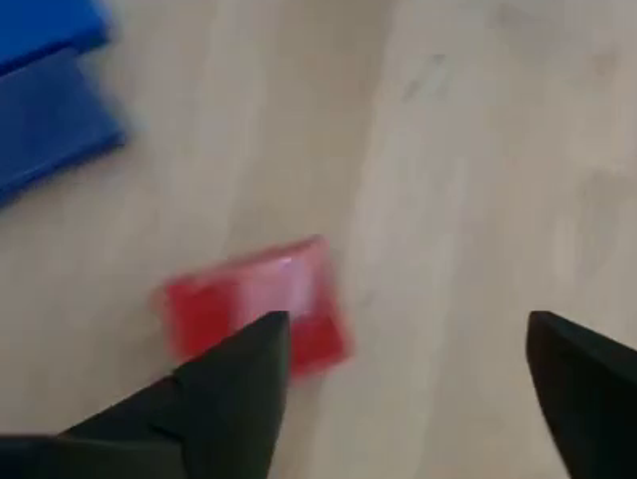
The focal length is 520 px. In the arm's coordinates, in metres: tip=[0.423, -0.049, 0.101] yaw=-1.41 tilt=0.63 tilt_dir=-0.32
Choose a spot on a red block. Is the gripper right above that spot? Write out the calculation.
Red block: pixel (279, 279)
Going straight down, the gripper lands at: (326, 335)
Offset right in the picture ≈ -0.016 m
Offset up in the picture ≈ 0.018 m
Picture right, in the arm's axes = (cos(yaw), sin(yaw)) = (cos(-1.41), sin(-1.41)) = (0.160, -0.987)
Picture up, in the arm's axes = (-sin(yaw), cos(yaw)) = (0.987, 0.160)
Move = offset right × picture right + offset up × picture up = -0.016 × (0.160, -0.987) + 0.018 × (0.987, 0.160) = (0.015, 0.019) m
Goal = tip + move = (0.423, -0.049) + (0.015, 0.019) = (0.438, -0.030) m
Length of the move = √(0.015² + 0.019²) = 0.024 m
Lined up (within 0.02 m)? 0.024 ≥ 0.02, so no
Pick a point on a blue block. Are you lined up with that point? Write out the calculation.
Blue block: pixel (26, 125)
Going straight down, the gripper lands at: (326, 335)
Offset right in the picture ≈ -0.094 m
Offset up in the picture ≈ 0.063 m
Picture right, in the arm's axes = (cos(yaw), sin(yaw)) = (cos(-1.41), sin(-1.41)) = (0.160, -0.987)
Picture up, in the arm's axes = (-sin(yaw), cos(yaw)) = (0.987, 0.160)
Move = offset right × picture right + offset up × picture up = -0.094 × (0.160, -0.987) + 0.063 × (0.987, 0.160) = (0.047, 0.103) m
Goal = tip + move = (0.423, -0.049) + (0.047, 0.103) = (0.470, 0.054) m
Length of the move = √(0.047² + 0.103²) = 0.113 m
Lined up (within 0.02 m)? 0.113 ≥ 0.02, so no
